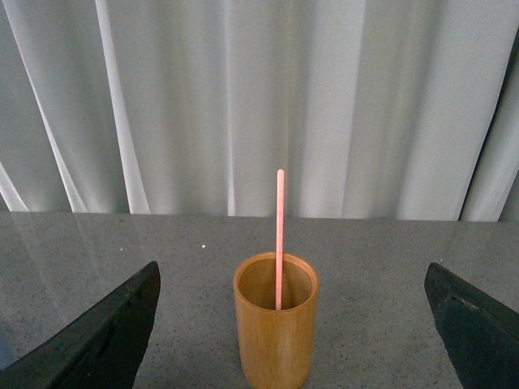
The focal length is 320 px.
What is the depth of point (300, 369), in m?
0.335
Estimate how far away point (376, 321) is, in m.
0.427
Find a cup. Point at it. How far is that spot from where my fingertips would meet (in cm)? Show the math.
Where the fingertips would meet: at (285, 271), depth ≈ 10.0 cm
Cup: at (274, 338), depth ≈ 29.6 cm
Ahead = object depth - fingertip depth = 29.6 - 10.0 = 19.6 cm
Right of the fingertips ≈ 0.5 cm
Down from the fingertips ≈ 10.6 cm
Distance = √(ahead² + right² + down²) = √(19.6² + 0.5² + 10.6²) = 22.3 cm
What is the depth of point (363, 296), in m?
0.466
